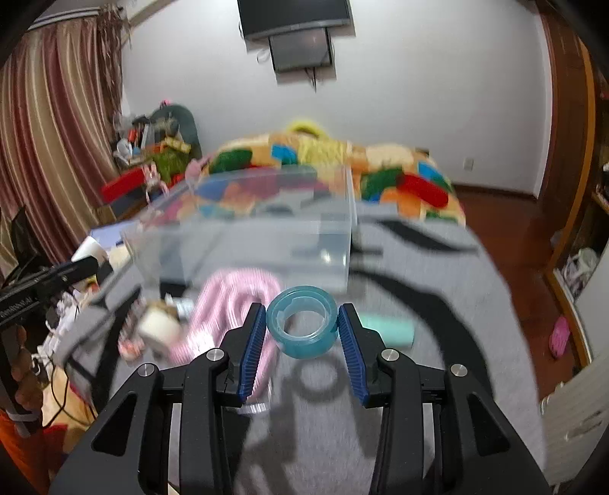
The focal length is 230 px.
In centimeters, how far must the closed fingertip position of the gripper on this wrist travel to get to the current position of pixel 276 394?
6.4

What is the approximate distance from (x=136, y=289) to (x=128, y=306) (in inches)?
1.21

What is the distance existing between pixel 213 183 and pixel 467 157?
1925 millimetres

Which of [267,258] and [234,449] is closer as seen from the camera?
[234,449]

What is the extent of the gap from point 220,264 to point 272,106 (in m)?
1.656

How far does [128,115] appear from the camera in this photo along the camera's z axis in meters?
1.443

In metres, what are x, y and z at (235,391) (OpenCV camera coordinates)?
(-0.020, 0.043, 0.063)

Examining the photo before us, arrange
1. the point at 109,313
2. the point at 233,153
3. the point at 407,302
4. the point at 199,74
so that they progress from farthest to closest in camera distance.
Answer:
the point at 199,74 > the point at 233,153 > the point at 109,313 > the point at 407,302

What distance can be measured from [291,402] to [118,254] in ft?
2.814

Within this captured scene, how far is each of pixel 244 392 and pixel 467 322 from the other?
0.609 feet

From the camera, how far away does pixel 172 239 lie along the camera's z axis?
0.209 meters

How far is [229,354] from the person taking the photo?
78 mm

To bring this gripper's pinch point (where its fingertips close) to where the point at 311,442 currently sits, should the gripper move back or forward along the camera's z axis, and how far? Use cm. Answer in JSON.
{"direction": "back", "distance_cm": 2.0}

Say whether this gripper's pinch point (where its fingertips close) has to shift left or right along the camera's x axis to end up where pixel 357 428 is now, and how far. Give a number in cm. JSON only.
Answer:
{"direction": "right", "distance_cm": 3.5}

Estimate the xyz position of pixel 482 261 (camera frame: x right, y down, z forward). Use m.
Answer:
(0.211, 0.009, 0.210)

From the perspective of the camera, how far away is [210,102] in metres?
1.476

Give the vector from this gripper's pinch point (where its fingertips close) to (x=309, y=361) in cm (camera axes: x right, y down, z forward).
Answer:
(0.7, 4.2, 3.0)

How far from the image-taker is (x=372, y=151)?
775mm

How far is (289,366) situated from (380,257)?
0.151 metres

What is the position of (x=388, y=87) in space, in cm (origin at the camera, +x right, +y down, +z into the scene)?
(61.4, -113.9, 122.8)

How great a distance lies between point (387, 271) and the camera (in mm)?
226

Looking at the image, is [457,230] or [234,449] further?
[457,230]

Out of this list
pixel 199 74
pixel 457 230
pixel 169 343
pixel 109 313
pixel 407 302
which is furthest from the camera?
pixel 199 74

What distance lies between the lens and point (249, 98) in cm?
144.1

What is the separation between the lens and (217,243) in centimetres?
20.3

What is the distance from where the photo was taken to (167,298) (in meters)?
0.225

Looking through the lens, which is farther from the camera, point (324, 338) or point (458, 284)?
point (458, 284)
